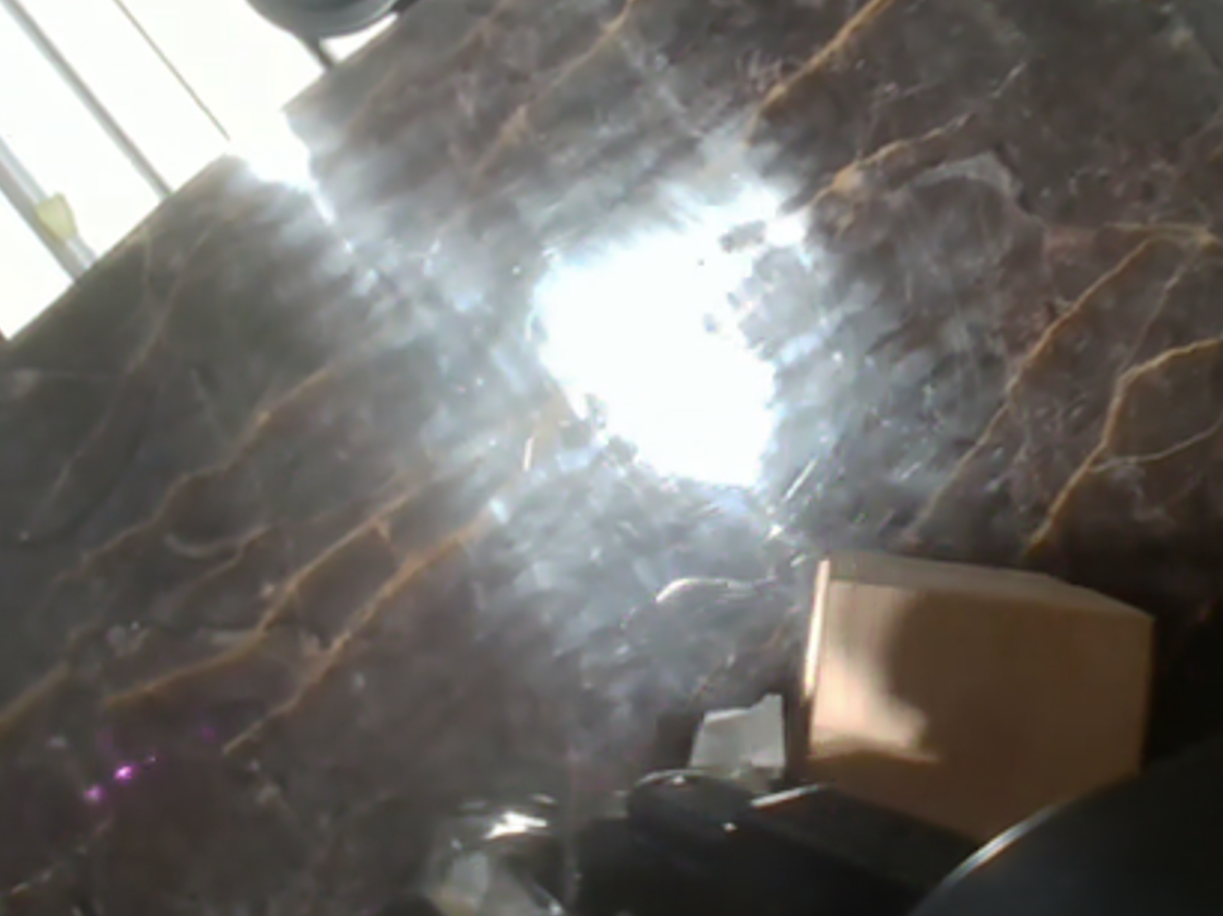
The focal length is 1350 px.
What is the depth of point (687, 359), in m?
0.298
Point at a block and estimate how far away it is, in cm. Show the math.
Location: (973, 663)
Edge pixels: (807, 683), (1145, 723)
Size in the image = √((1145 - 807)² + (723 - 683)²) = 340 px
Real size ≈ 5.0 cm
Depth = focal length · real size / size in the image = 1350 · 5.0 / 340 = 19.9 cm
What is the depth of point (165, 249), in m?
0.299
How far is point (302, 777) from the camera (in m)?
0.295
